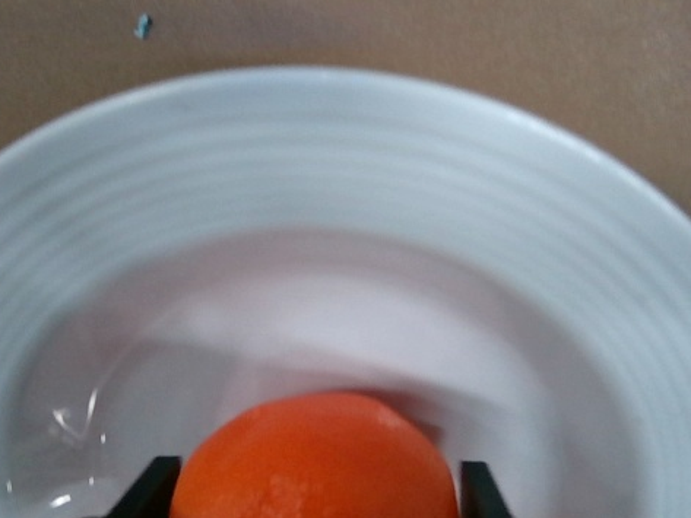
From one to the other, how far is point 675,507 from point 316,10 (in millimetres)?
148

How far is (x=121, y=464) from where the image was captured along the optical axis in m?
0.158

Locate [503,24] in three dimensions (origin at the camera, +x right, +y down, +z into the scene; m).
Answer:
(0.033, -0.049, 0.120)

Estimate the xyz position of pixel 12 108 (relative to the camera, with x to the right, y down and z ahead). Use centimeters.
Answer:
(-7.7, -3.5, 13.3)

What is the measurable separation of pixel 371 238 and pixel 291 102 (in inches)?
1.49

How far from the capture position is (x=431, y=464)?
0.410ft

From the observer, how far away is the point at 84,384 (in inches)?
5.90

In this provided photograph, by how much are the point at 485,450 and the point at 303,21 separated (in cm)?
11.6

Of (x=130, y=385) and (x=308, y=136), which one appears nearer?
(x=308, y=136)

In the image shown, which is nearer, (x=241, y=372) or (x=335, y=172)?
(x=335, y=172)

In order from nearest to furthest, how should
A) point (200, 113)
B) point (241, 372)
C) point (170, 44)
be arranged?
point (200, 113) → point (170, 44) → point (241, 372)

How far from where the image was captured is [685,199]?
13.0 cm

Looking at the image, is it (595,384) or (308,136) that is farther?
(595,384)

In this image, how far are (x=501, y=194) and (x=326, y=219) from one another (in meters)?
0.038

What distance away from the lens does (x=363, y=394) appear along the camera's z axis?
0.148 meters

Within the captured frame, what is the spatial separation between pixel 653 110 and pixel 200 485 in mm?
127

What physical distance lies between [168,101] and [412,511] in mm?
93

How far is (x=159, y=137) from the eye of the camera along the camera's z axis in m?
0.109

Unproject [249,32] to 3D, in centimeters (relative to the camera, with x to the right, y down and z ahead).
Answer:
(-2.1, -4.9, 12.4)

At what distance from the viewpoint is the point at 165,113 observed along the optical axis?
0.106 m

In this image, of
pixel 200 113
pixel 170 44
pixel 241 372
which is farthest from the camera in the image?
pixel 241 372

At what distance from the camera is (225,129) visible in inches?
4.27

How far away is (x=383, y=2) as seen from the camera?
0.120 metres
